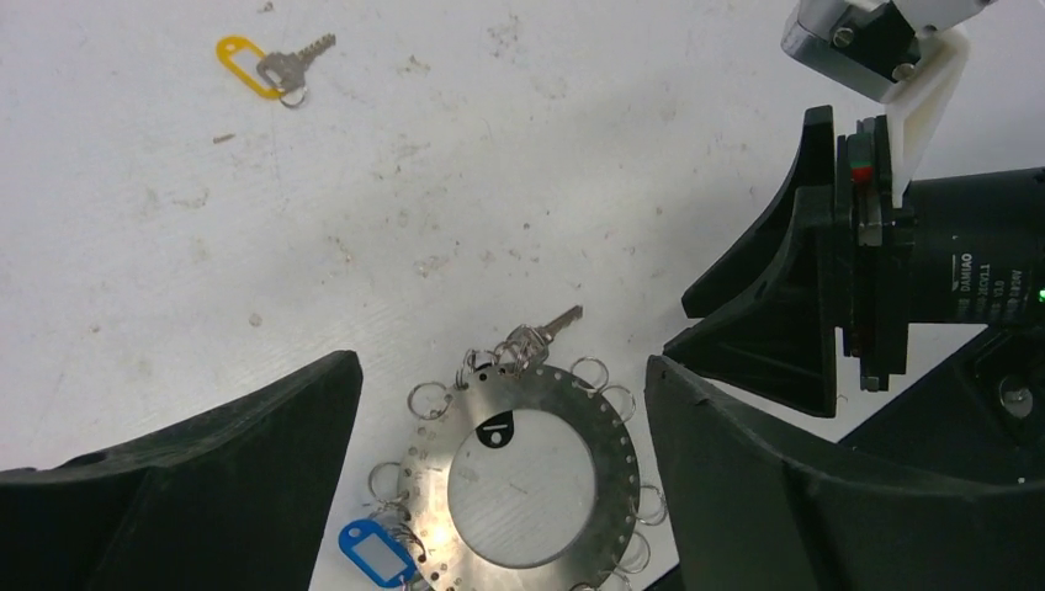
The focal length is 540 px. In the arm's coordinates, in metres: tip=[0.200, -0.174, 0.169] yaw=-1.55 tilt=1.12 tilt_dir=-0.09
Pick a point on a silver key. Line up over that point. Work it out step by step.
Silver key: pixel (285, 64)
Where the gripper would land: (447, 393)
Gap right in the picture: about -0.107 m
Gap up in the picture: about 0.195 m
Picture right, in the arm's axes = (cos(yaw), sin(yaw)) = (cos(-1.55), sin(-1.55)) = (0.021, -1.000)
Picture up, in the arm's axes = (-sin(yaw), cos(yaw)) = (1.000, 0.021)
Move = gap right * picture right + gap up * picture up = -0.107 * (0.021, -1.000) + 0.195 * (1.000, 0.021) = (0.193, 0.111) m
New position = tip + move = (0.200, -0.174) + (0.193, 0.111) = (0.393, -0.063) m
Distance to move = sqrt(0.193^2 + 0.111^2) = 0.223 m
Lined up before moving (within 0.02 m)? 0.223 >= 0.02, so no
